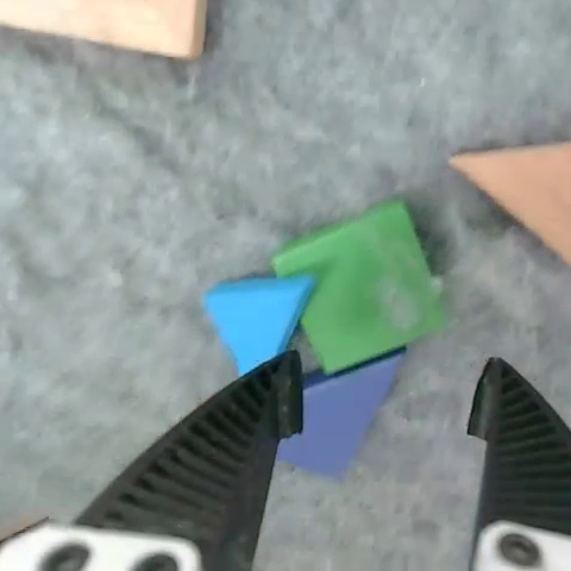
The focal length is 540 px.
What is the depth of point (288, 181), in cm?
13.5
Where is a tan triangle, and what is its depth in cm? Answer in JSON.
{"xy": [548, 196], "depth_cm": 12.8}
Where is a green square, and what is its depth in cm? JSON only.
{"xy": [370, 284], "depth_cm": 13.8}
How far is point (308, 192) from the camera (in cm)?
13.6
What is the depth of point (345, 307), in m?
0.140
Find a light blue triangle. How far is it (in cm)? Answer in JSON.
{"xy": [257, 314], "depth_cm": 13.7}
